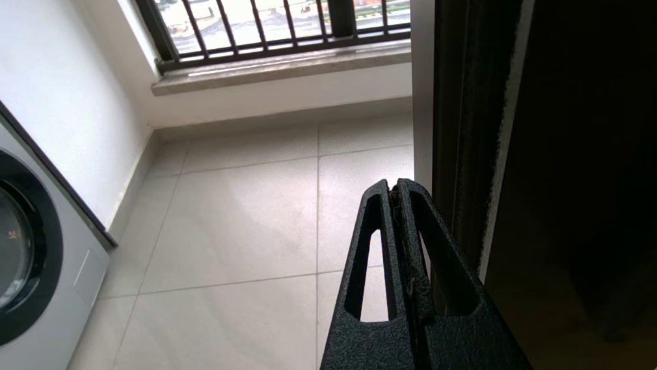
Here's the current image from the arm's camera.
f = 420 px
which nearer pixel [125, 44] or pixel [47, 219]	pixel [47, 219]
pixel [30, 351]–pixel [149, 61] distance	1.11 m
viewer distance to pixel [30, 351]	1.10 m
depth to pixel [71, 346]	1.24 m
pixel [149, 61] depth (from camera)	1.74 m
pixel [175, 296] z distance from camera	1.36 m
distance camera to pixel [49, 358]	1.15 m
